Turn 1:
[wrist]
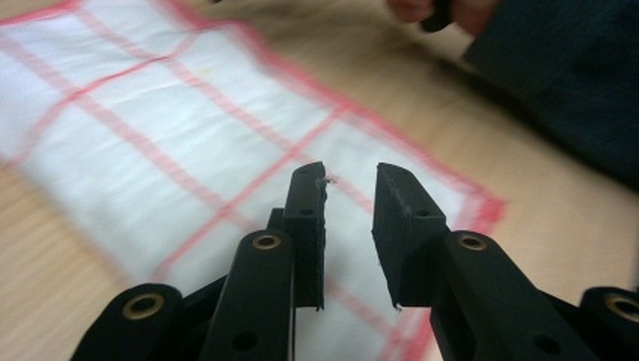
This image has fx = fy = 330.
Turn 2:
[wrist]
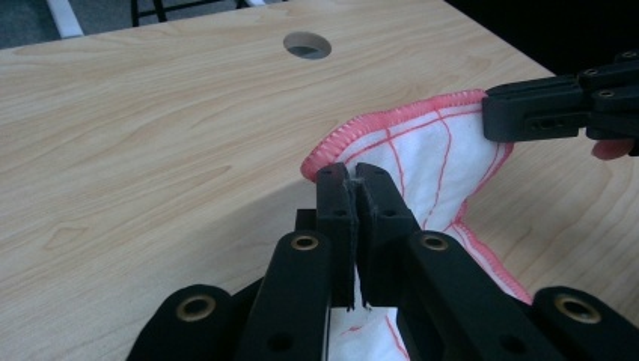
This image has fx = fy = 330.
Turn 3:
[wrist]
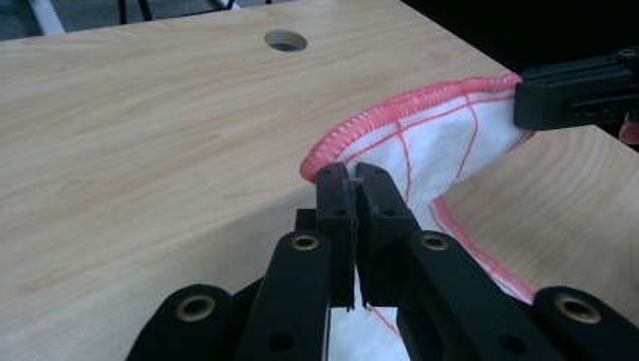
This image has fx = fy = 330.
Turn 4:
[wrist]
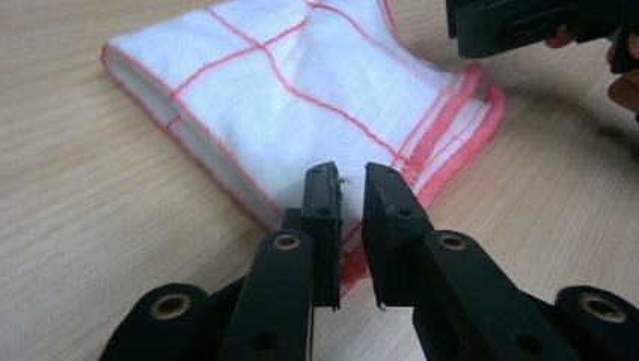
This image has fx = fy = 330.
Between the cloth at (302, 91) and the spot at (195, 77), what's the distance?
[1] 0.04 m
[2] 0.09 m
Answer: 1
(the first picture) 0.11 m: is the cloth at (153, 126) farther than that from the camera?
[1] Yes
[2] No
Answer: 1
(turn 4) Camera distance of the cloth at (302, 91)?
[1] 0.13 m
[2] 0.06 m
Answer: 1
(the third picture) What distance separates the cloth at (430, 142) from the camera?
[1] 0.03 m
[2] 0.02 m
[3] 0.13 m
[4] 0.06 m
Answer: 3
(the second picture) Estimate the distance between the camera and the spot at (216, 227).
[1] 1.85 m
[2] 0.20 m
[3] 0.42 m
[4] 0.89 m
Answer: 2
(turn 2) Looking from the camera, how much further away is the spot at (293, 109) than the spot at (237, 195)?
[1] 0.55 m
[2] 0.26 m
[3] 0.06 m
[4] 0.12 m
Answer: 3
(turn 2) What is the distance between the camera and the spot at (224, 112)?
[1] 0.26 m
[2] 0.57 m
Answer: 1
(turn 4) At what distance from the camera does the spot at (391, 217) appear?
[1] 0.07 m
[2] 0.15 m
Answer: 1
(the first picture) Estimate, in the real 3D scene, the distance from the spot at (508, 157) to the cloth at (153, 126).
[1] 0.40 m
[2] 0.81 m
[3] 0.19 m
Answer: 3
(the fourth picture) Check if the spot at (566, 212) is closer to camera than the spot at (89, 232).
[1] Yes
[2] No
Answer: 2
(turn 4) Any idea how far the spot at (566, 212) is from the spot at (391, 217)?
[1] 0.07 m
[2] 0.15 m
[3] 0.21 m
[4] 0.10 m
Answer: 2
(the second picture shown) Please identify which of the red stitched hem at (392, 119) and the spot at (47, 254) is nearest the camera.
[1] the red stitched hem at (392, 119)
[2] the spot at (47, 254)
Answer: 1
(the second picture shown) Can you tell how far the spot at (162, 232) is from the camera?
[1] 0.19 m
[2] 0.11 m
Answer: 1
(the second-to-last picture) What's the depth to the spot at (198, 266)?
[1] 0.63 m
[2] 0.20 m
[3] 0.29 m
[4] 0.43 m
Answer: 2
